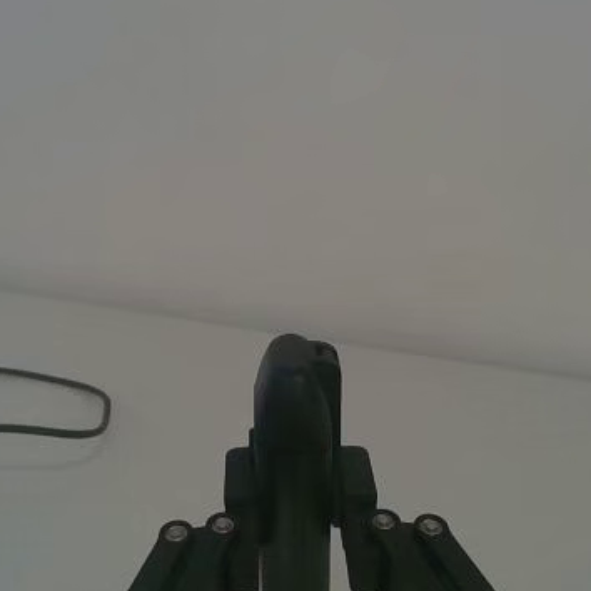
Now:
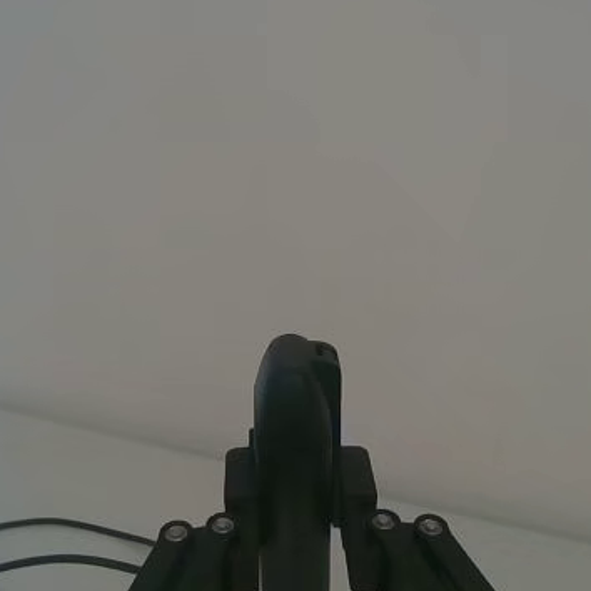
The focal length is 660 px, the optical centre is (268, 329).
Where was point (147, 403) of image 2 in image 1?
[75, 261]
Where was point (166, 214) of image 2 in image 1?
[82, 54]
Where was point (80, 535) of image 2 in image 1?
[13, 382]
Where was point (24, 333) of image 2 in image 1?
out of view
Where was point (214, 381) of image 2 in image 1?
[142, 233]
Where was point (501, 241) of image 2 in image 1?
[426, 70]
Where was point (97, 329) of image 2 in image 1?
[17, 185]
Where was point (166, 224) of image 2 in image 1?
[83, 65]
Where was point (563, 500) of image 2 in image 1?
[481, 331]
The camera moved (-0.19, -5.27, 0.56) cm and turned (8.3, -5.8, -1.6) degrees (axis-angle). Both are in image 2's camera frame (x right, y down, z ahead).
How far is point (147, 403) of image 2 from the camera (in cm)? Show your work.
Match in image 1: (75, 261)
Lens distortion: small
Without the rotation = (75, 261) rotated by (-8.3, 5.8, 1.6) degrees = (147, 353)
Shift in y = 353 − 403 = -50 px
Pixels from centre = 353 − 329 = 24 px
Depth = (focal length × move down − pixels from centre × move ahead) ÷ shift = (660 × (-5.27) − 24 × 0.56) ÷ (-50) = (-3478.2 − 13.44) ÷ (-50) = -3491.64 ÷ (-50) = 69.8 cm
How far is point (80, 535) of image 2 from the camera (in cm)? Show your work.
Match in image 1: (13, 382)
Lens distortion: small
Without the rotation = (13, 382) rotated by (-8.3, 5.8, 1.6) degrees = (80, 470)
Shift in y = 470 − 535 = -65 px
Pixels from centre = 470 − 329 = 141 px
Depth = (focal length × move down − pixels from centre × move ahead) ÷ shift = (660 × (-5.27) − 141 × 0.56) ÷ (-65) = (-3478.2 − 78.96) ÷ (-65) = -3557.16 ÷ (-65) = 54.7 cm
